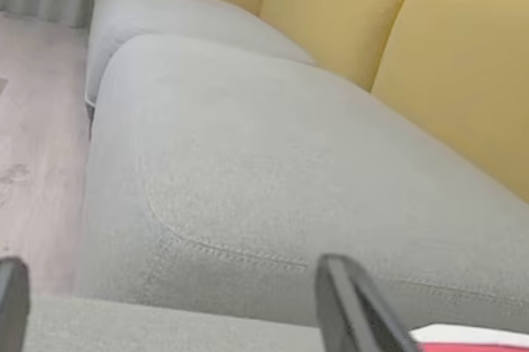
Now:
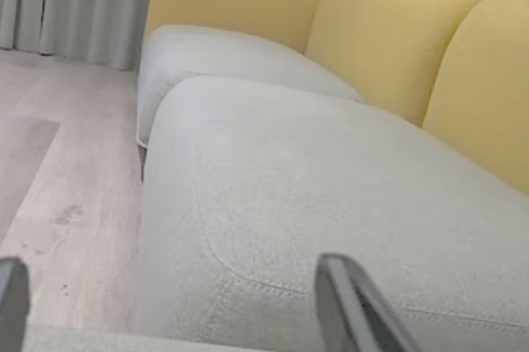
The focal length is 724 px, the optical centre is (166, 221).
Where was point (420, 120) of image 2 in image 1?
[369, 84]
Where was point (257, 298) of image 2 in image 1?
[195, 259]
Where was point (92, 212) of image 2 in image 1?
[37, 172]
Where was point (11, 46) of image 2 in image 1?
out of view
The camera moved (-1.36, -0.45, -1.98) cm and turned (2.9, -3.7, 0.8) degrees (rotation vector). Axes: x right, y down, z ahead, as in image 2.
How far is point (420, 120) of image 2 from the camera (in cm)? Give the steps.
In image 1: (369, 84)
Lens distortion: small
Corrected for the turn = (369, 84) rotated by (-2.9, 3.7, -0.8) degrees = (417, 116)
Disparity in y = 116 - 120 = -4 px, too small to triangulate
Depth ≈ 171.1 cm
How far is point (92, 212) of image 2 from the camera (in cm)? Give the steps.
In image 1: (37, 172)
Lens distortion: small
Corrected for the turn = (37, 172) rotated by (-2.9, 3.7, -0.8) degrees = (85, 210)
Disparity in x = 85 - 92 = -7 px, too small to triangulate
Depth ≈ 165.5 cm
